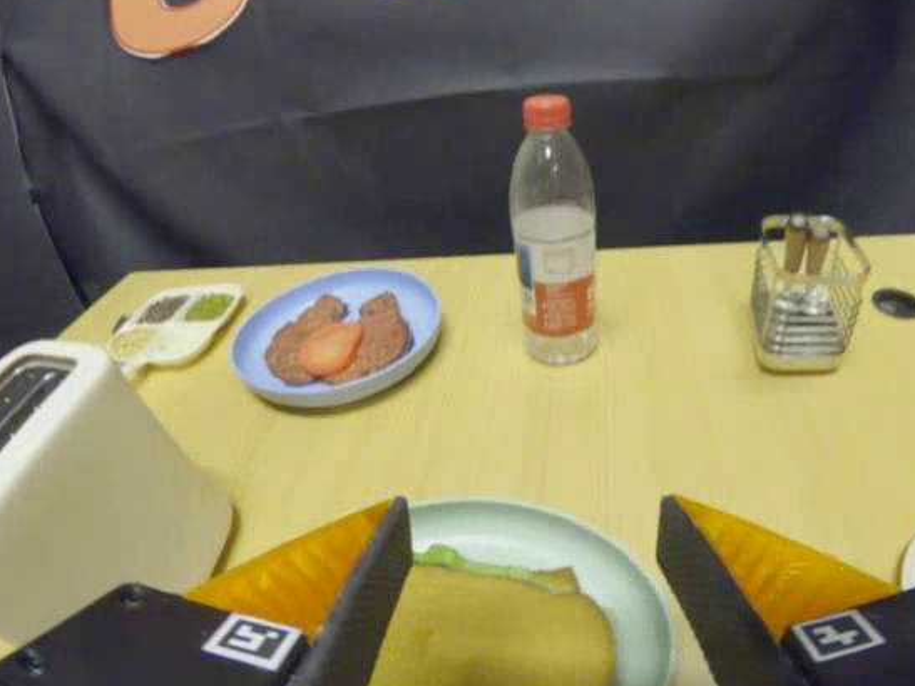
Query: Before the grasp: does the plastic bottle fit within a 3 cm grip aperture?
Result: No
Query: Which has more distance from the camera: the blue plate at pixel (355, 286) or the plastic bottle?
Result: blue plate
